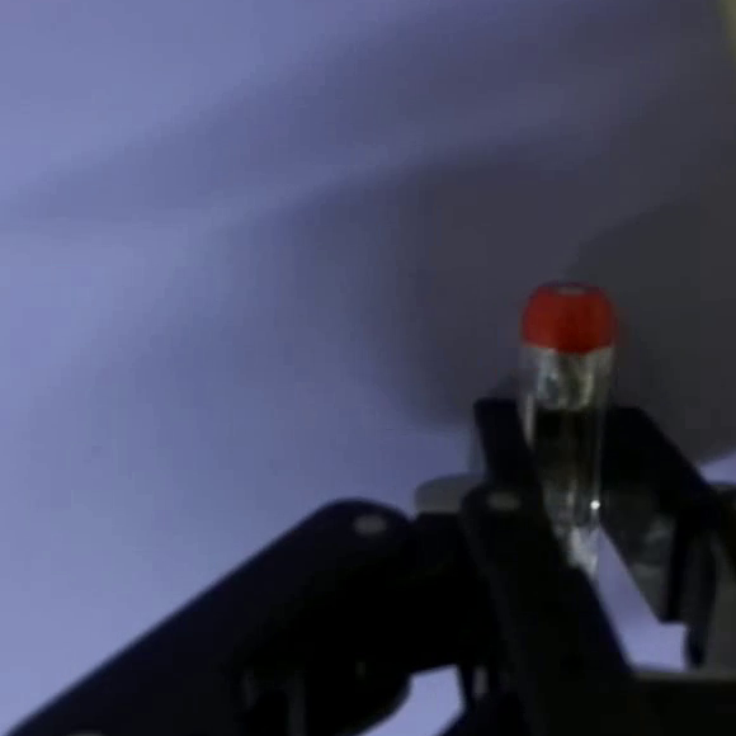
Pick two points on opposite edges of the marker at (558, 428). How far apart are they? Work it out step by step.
Real size: about 1.3 cm
Endpoints: (522, 427), (602, 431)
Size in the image = sqrt((602 - 522)^2 + (431 - 427)^2) = 80 px
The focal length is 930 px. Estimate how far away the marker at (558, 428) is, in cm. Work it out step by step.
Distance = focal length * real size / size in the image = 930 * 1.3 / 80 = 15.1 cm
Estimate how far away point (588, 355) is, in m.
0.146
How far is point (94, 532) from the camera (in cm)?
18.4
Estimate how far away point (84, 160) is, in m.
0.163
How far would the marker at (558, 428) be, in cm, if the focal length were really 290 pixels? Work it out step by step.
Distance = focal length * real size / size in the image = 290 * 1.3 / 80 = 4.7 cm
